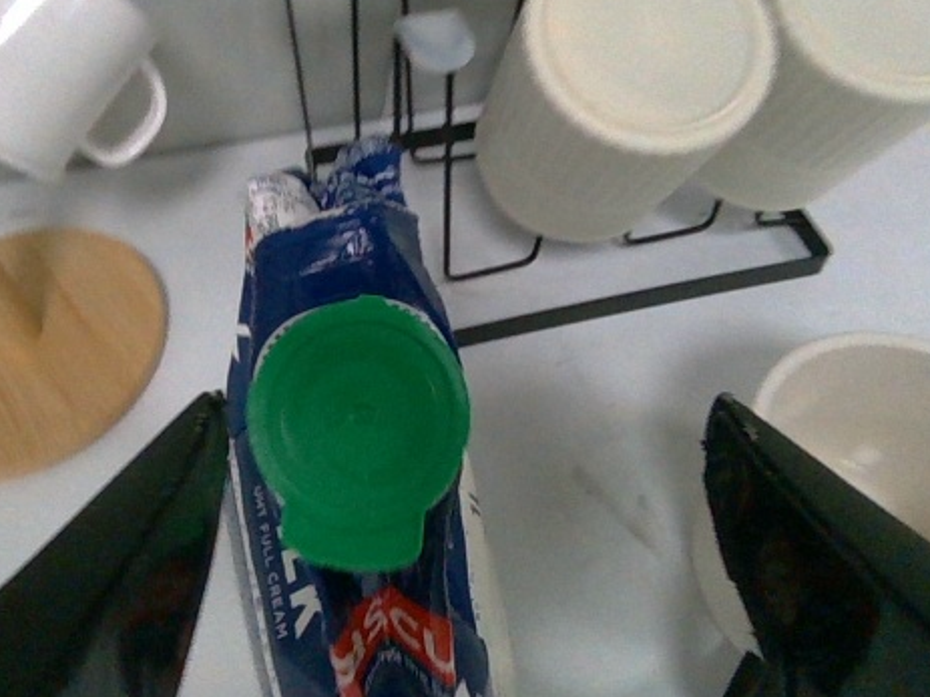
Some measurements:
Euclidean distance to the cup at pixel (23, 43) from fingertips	203 mm.
